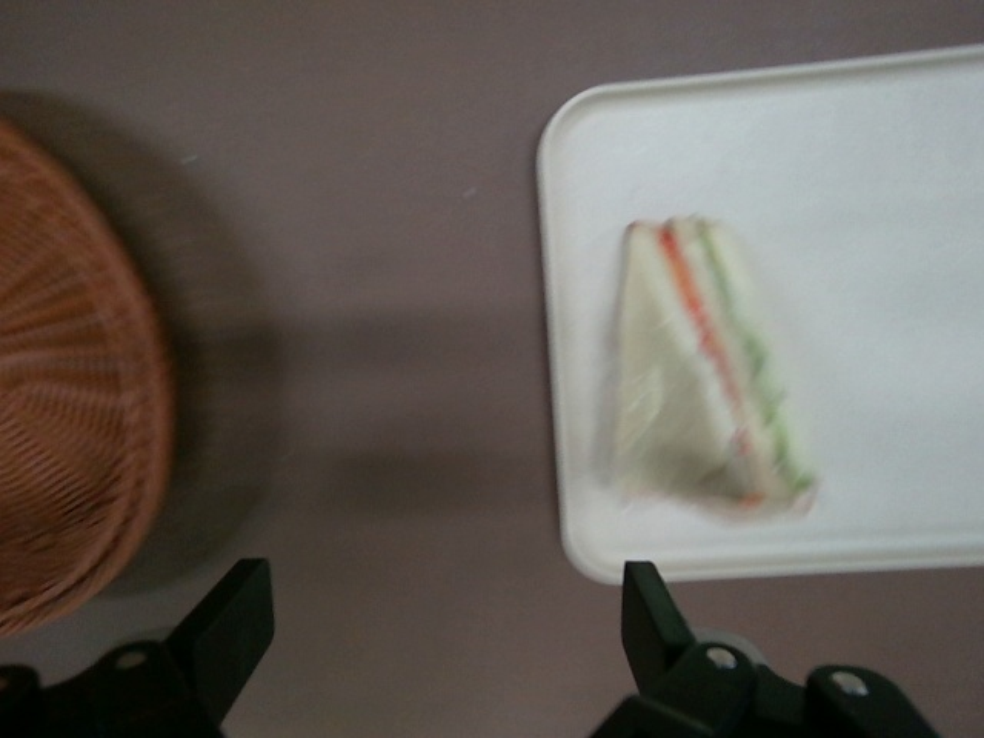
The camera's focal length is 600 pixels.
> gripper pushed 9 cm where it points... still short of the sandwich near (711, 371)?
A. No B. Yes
B
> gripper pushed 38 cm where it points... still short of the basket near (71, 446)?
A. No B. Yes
A
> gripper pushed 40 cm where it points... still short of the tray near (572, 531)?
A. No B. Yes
A
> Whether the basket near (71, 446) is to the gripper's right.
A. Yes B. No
B
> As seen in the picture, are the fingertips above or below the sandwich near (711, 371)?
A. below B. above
A
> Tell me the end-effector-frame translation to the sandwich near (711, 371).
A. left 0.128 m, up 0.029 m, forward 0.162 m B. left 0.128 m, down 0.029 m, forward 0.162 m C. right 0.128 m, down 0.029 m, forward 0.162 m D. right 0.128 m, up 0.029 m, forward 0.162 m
D
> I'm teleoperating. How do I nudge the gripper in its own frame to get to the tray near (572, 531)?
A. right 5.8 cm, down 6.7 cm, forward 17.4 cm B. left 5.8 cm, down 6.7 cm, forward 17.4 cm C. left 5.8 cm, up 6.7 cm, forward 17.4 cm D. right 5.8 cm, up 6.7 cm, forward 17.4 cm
A
